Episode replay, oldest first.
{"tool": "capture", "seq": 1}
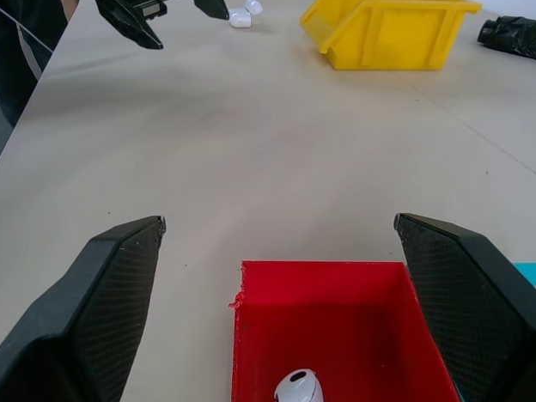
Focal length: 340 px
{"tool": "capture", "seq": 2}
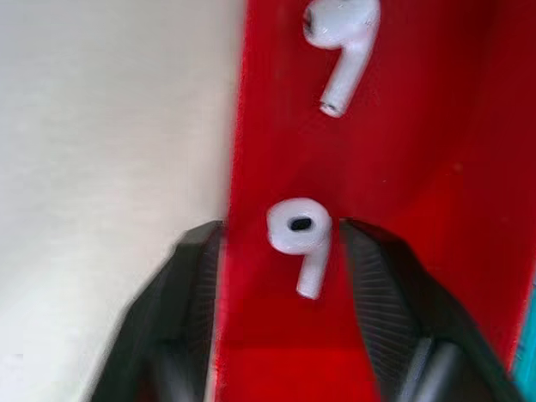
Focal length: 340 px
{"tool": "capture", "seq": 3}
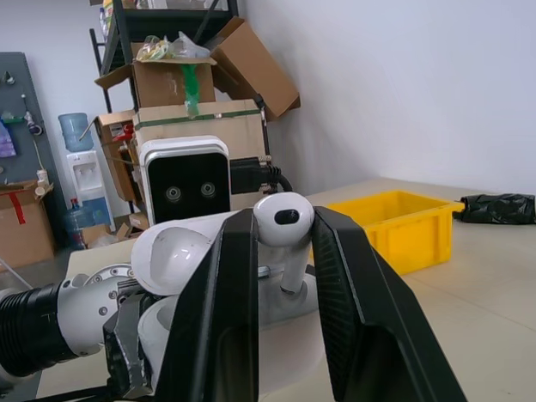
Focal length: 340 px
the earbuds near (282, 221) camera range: 9 cm
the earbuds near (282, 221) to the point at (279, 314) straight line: 3 cm
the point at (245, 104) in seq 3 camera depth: 115 cm
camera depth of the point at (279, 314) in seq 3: 10 cm
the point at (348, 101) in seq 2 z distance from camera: 10 cm
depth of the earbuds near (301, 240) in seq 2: 10 cm
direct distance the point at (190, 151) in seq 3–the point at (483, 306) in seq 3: 34 cm
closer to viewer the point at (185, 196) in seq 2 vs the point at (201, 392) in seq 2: the point at (201, 392) in seq 2
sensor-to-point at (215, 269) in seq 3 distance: 7 cm
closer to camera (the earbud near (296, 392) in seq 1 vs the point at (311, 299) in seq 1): the earbud near (296, 392) in seq 1
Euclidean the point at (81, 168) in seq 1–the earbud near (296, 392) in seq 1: 21 cm
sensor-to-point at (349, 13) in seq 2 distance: 9 cm
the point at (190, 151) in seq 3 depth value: 17 cm
